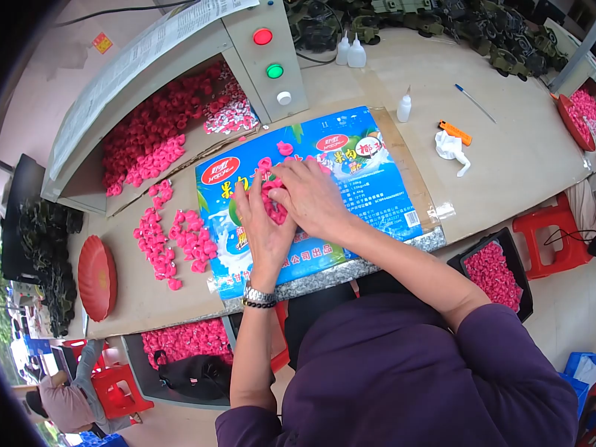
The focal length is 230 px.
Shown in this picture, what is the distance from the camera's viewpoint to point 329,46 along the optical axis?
0.48m

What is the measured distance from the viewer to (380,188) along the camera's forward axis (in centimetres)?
39.1

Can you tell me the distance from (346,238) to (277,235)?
0.10 m

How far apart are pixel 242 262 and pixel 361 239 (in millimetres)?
226

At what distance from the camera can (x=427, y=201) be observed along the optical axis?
14.59 inches

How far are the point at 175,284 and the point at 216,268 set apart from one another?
10.3cm

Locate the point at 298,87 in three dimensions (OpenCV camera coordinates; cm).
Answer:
(-0.8, -26.3, 38.8)

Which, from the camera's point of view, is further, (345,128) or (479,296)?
(345,128)

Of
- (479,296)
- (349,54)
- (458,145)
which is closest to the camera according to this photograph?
(479,296)

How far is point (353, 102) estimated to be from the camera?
0.45 m

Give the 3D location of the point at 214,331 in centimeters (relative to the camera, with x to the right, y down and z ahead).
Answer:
(-24.7, 30.1, 57.4)

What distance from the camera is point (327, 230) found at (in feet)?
1.02

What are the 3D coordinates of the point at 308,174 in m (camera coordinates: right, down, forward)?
(0.016, -0.074, 0.340)

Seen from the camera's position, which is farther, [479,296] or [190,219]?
[190,219]

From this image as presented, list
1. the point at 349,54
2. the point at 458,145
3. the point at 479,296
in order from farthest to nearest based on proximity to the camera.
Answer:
1. the point at 349,54
2. the point at 458,145
3. the point at 479,296

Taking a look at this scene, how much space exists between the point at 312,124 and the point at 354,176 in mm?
146

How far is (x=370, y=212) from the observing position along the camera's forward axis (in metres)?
0.39

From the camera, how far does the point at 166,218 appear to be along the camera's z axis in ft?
1.54

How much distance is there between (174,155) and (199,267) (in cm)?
27.1

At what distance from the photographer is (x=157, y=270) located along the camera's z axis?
409 millimetres

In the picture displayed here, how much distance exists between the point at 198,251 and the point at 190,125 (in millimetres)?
326

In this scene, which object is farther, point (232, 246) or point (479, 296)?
point (232, 246)

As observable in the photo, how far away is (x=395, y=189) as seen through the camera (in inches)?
15.18
